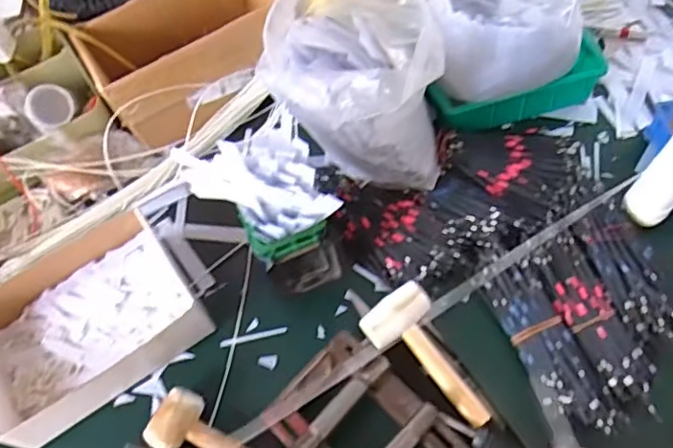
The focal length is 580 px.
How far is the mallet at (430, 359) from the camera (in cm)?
66.2
